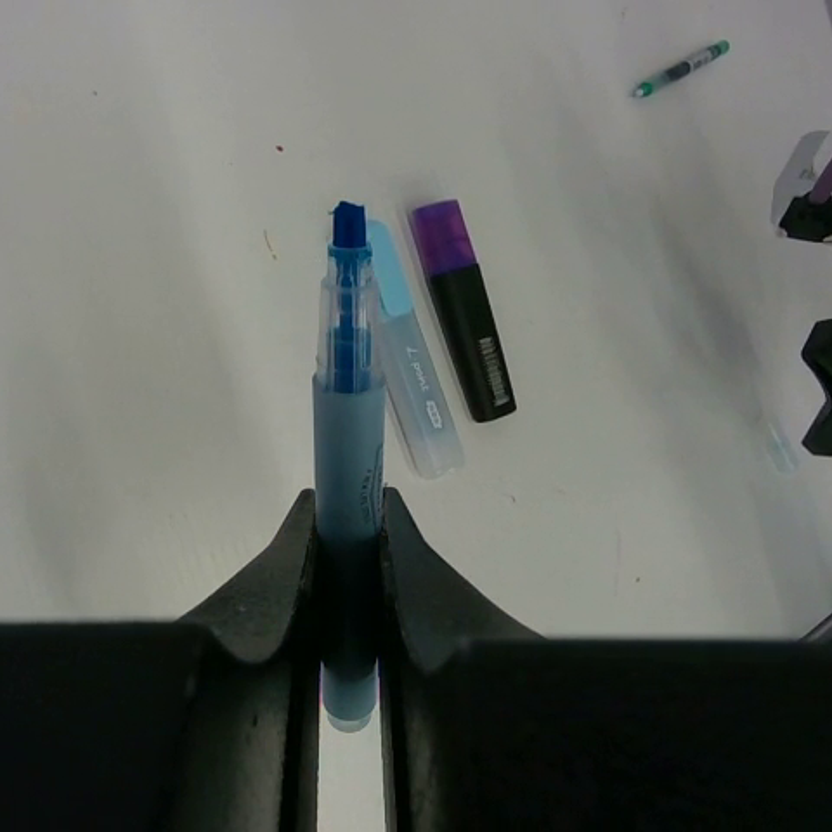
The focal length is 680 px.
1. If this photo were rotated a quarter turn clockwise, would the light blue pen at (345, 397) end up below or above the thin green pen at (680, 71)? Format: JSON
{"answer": "above"}
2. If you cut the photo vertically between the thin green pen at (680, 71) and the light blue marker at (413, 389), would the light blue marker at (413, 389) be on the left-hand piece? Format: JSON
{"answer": "yes"}
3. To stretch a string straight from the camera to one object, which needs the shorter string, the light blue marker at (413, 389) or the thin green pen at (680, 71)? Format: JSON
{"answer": "the light blue marker"}
